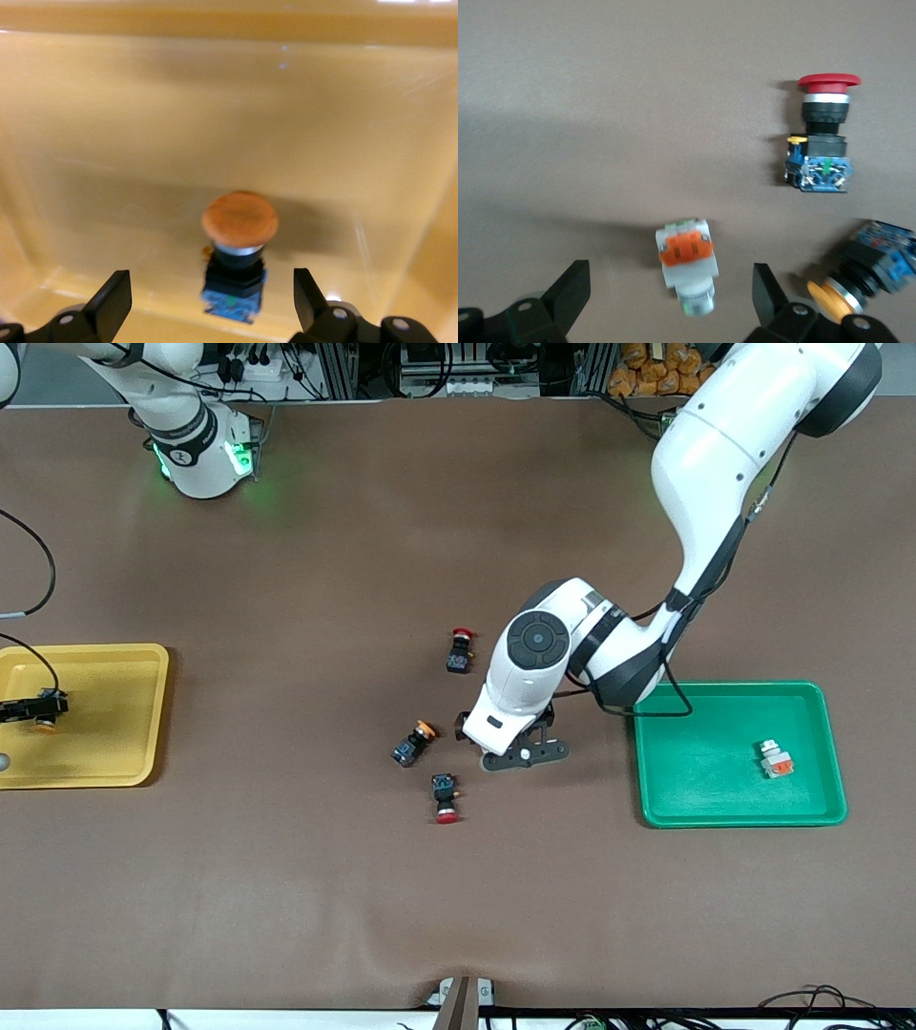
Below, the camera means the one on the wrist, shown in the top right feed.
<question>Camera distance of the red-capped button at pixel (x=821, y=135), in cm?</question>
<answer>18.2 cm.</answer>
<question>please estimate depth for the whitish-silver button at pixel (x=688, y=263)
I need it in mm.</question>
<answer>184 mm.</answer>
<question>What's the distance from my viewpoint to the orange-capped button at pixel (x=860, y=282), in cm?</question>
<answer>19.5 cm.</answer>
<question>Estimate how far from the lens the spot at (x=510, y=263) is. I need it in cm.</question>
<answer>20.2 cm.</answer>
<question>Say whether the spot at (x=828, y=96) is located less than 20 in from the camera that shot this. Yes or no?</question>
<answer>Yes.</answer>
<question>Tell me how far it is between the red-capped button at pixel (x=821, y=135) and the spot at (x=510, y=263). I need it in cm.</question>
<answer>23.7 cm.</answer>
